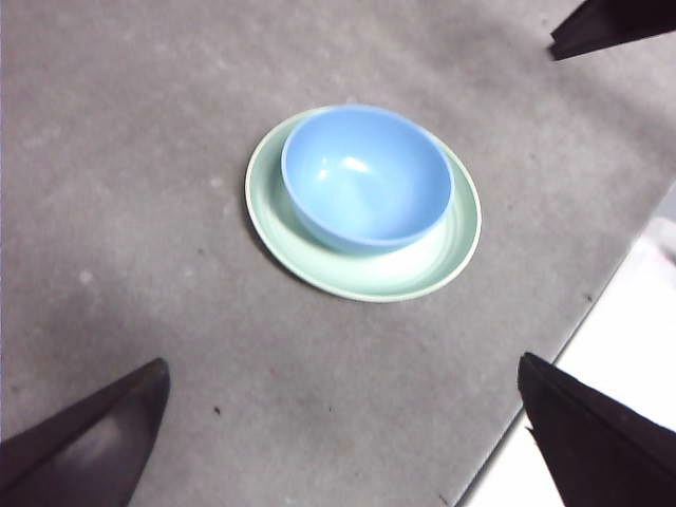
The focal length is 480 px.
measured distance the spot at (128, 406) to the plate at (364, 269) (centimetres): 29.2
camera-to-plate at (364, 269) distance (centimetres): 38.6
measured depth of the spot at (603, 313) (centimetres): 41.6
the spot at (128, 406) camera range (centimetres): 10.2
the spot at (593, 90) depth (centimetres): 57.9
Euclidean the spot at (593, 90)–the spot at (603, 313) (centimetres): 30.6
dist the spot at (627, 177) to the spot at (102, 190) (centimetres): 50.7
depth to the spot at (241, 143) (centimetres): 43.5
